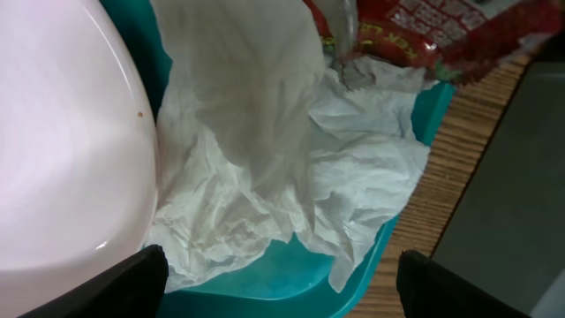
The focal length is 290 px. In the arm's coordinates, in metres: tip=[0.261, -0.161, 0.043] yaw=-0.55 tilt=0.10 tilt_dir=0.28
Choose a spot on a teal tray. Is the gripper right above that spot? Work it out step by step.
Teal tray: pixel (279, 288)
Going straight down, the gripper lands at: (278, 238)
Gap right in the image ~ 0.003 m
Gap up in the image ~ -0.064 m
Image right, in the arm's axes = (cos(yaw), sin(yaw)) = (cos(-0.55), sin(-0.55)) = (0.853, -0.523)
Image up, in the arm's axes = (-sin(yaw), cos(yaw)) = (0.523, 0.853)
Move = gap right * image right + gap up * image up = 0.003 * (0.853, -0.523) + (-0.064) * (0.523, 0.853) = (-0.031, -0.056) m
New position = tip + move = (0.261, -0.161) + (-0.031, -0.056) = (0.230, -0.217) m
Distance to move = sqrt((-0.031)**2 + (-0.056)**2) = 0.064 m
Lined up (within 0.02 m)? 0.064 >= 0.02, so no
